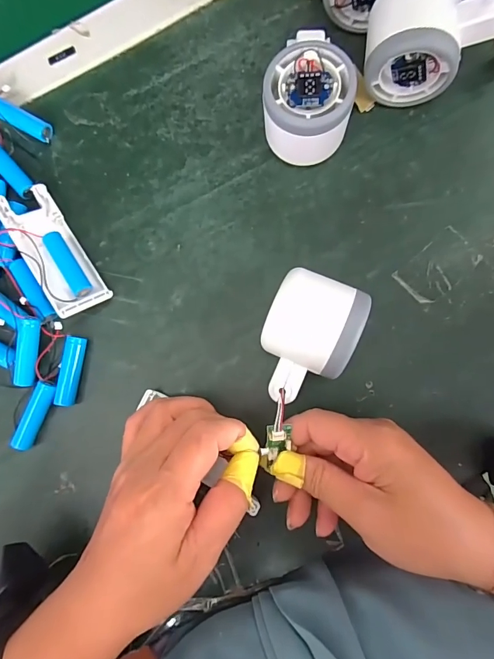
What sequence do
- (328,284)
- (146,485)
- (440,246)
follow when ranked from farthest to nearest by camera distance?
(440,246)
(328,284)
(146,485)

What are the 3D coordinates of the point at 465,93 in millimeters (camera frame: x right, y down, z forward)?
(163, -177, 291)

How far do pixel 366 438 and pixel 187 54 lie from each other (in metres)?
0.32

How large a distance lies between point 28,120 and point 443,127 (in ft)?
1.03

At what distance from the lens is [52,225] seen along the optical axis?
298 millimetres

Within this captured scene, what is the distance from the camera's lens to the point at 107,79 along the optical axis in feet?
1.02

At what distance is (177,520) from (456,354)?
21.2cm

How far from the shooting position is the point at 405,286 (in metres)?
0.28

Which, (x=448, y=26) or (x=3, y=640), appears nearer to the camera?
(x=3, y=640)

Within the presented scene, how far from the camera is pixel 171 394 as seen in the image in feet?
0.95

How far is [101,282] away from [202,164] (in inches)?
4.71

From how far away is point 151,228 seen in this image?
0.30 m

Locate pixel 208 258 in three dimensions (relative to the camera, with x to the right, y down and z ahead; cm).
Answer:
(-2.9, -5.4, 29.5)

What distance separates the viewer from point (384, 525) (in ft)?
0.66

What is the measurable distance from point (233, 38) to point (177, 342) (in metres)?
0.24

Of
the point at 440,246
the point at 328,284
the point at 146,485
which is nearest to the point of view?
the point at 146,485

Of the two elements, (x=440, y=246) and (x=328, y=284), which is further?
(x=440, y=246)

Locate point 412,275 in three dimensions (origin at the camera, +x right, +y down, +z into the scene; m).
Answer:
(0.119, -0.039, 0.279)

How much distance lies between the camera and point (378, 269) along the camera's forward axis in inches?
11.10

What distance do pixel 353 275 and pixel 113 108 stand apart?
0.23 meters

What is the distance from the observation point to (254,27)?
0.31 metres

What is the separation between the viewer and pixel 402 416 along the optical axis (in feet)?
0.89
